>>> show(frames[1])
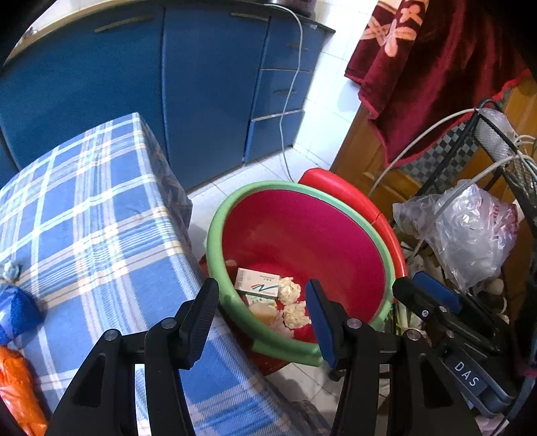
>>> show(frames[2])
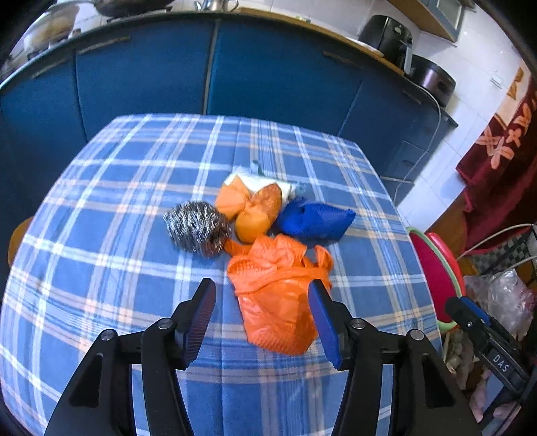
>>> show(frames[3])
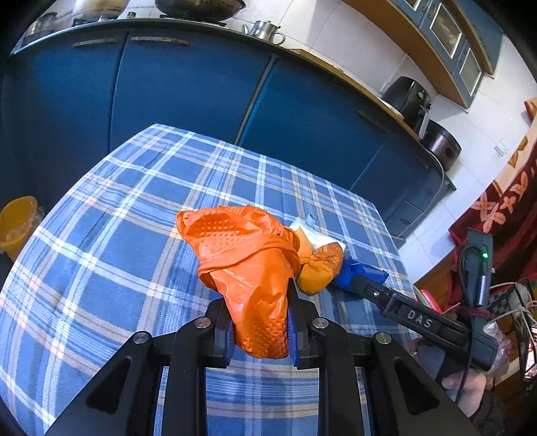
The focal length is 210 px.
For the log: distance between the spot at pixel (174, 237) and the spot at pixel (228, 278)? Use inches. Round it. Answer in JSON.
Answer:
{"answer_in": 5}
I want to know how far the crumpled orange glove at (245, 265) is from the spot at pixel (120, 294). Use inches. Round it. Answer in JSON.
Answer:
{"answer_in": 5}
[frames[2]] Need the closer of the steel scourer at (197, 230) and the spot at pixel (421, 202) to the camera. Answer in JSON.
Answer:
{"answer": "steel scourer at (197, 230)"}
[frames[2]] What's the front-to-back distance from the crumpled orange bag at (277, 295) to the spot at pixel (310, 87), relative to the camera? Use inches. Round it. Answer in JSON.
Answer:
{"answer_in": 14}
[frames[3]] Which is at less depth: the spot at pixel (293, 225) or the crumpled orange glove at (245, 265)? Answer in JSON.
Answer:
{"answer": "crumpled orange glove at (245, 265)"}
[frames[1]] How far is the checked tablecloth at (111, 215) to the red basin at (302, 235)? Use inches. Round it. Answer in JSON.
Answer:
{"answer_in": 12}
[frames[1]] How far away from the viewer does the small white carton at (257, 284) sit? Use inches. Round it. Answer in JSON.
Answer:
{"answer_in": 16}
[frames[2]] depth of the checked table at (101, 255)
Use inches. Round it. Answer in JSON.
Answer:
{"answer_in": 6}
